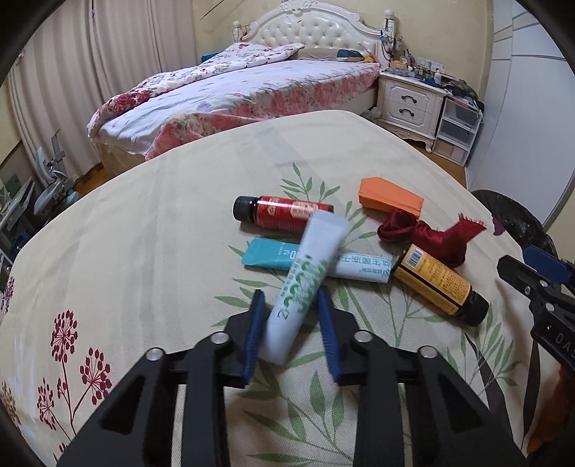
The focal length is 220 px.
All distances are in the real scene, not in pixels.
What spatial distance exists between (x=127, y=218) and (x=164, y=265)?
96 mm

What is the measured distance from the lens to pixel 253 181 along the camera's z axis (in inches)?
8.03

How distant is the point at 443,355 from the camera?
0.10 metres

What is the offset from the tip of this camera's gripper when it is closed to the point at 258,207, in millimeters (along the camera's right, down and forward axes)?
(-22, -58, 19)

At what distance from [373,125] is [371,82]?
4.484 ft

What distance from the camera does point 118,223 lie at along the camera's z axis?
18.5 centimetres

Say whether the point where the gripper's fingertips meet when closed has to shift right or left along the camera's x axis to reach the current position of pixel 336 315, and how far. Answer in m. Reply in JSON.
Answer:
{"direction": "right", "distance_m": 0.021}

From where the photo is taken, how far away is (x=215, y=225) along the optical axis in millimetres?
171

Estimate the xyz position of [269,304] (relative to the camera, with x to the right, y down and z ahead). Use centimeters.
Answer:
(-1.2, 3.7, 12.6)

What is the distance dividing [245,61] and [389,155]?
1.54 m

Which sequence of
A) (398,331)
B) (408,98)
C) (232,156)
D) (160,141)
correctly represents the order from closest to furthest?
(398,331) → (232,156) → (160,141) → (408,98)

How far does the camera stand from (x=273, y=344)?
100mm

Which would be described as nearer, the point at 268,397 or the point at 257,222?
the point at 268,397

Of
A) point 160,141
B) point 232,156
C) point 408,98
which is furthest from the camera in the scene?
point 408,98

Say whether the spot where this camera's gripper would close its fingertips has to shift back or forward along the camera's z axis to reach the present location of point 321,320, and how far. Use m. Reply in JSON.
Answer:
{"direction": "back", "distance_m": 0.025}

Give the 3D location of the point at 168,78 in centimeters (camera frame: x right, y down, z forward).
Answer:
(-95.3, -127.6, 116.4)

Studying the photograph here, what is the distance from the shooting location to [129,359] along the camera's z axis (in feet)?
0.33

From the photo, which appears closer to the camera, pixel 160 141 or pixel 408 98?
pixel 160 141

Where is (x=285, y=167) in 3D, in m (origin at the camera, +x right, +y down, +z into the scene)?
(-0.005, -0.076, 0.216)

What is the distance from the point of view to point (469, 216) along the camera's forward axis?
0.16 m

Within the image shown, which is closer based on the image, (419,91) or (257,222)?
(257,222)

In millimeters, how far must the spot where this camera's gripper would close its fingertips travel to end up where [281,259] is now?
26

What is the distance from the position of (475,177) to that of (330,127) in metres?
1.42

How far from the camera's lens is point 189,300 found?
0.13 m

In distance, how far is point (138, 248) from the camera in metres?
0.16

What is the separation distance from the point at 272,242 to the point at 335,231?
0.04 meters

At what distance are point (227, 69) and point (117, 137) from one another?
89.1 cm
